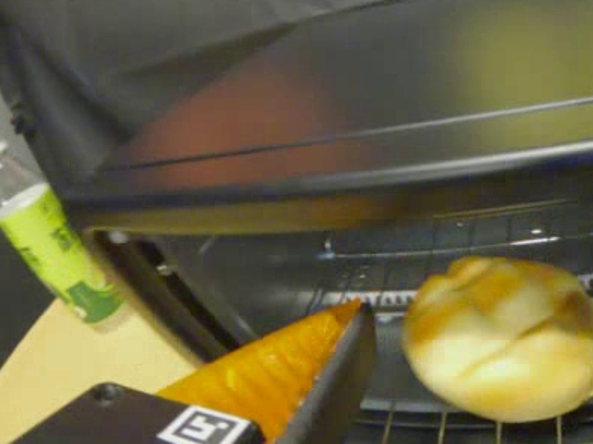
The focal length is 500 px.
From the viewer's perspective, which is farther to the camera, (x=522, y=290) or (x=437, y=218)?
(x=522, y=290)

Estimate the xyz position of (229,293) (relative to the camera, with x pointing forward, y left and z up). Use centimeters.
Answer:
(20.4, 2.9, -3.4)

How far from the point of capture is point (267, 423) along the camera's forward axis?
102mm

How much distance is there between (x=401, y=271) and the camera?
0.280m

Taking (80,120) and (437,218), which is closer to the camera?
(437,218)

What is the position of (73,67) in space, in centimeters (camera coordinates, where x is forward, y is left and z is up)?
(59.1, 32.0, 20.4)

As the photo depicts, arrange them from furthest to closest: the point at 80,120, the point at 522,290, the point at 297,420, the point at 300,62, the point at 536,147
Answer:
the point at 80,120 > the point at 300,62 > the point at 522,290 > the point at 297,420 > the point at 536,147

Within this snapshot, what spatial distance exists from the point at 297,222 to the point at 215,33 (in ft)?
1.443

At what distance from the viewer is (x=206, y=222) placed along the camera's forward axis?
5.00 inches

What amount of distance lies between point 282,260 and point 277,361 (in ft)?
0.382

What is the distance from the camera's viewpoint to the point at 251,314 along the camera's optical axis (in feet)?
0.709

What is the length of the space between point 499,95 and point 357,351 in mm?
92

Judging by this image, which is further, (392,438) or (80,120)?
(80,120)

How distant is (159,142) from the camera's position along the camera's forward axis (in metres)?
0.167

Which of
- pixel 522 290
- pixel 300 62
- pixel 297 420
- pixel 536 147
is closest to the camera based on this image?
pixel 536 147

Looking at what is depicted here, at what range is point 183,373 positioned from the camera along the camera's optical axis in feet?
1.160

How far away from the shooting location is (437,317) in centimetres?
15.7

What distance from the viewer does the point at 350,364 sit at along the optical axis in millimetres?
135

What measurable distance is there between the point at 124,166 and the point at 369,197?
0.095 metres

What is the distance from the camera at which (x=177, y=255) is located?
17.8cm

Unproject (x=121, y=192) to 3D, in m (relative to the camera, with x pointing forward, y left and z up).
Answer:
(0.141, 0.053, 0.007)

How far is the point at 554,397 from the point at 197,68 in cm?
49.4

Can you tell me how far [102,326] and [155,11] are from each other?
14.67 inches
